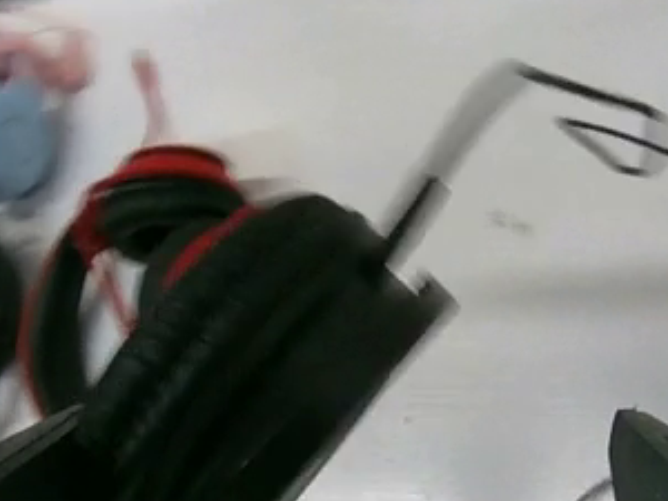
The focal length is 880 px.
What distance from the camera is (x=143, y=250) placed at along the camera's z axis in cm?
51.4

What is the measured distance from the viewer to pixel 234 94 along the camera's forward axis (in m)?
0.586

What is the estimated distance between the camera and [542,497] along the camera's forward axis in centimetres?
39.7

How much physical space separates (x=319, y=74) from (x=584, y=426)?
0.912 ft

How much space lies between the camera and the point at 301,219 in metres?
0.132

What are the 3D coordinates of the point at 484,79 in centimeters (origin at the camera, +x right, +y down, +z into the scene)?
(8.5, -9.6, 49.5)

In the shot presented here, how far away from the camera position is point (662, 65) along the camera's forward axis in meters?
0.446

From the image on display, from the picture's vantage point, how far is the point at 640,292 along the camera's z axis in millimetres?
409

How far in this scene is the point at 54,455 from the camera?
0.127 meters

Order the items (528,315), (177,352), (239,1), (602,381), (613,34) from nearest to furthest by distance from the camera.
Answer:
1. (177,352)
2. (602,381)
3. (528,315)
4. (613,34)
5. (239,1)

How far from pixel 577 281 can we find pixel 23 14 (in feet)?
1.680

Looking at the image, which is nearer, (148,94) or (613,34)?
(613,34)

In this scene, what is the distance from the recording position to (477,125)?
1.597ft

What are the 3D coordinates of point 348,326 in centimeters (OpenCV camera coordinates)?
(0.2, 1.1, 12.6)

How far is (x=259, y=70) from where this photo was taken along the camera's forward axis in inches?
22.99

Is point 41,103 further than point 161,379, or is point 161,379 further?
point 41,103

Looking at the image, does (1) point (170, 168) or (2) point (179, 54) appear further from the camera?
(2) point (179, 54)

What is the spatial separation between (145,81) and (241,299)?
1.765ft

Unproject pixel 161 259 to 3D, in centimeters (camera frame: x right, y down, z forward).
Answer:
(-8.6, 0.5, 44.7)

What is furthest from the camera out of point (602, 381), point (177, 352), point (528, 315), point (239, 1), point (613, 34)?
point (239, 1)

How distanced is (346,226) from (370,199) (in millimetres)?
374

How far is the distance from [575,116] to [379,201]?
117 millimetres

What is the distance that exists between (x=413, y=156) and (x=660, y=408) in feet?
0.652
